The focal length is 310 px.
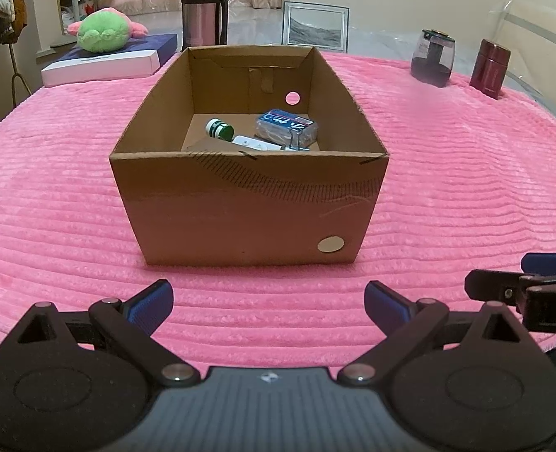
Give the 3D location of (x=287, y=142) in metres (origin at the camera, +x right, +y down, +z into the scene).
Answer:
(0.014, -0.120, 0.436)

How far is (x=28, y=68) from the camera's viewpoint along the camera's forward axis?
119.7 centimetres

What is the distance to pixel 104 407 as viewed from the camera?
1.78 inches

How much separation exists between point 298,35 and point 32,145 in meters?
0.825

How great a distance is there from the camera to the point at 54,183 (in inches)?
14.23

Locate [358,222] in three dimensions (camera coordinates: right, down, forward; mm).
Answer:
(71, -3, 263)

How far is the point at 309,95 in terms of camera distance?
0.503 m

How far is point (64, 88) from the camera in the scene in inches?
24.49

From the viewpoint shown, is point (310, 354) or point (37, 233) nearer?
point (310, 354)

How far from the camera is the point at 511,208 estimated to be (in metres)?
0.378

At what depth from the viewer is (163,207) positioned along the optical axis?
0.236m

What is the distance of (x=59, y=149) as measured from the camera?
42.2 centimetres

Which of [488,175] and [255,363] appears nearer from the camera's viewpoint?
[255,363]

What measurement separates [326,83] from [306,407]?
0.411 metres

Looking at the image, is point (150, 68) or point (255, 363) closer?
point (255, 363)

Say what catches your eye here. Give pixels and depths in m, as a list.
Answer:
- blue packet (286, 127): 0.427 m
- green-capped bottle (219, 129): 0.431 m
- steel thermos (202, 7): 0.640 m
- cardboard box (250, 210): 0.243 m

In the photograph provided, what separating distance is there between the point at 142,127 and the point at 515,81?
157.8 cm

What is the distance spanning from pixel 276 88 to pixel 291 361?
430 millimetres
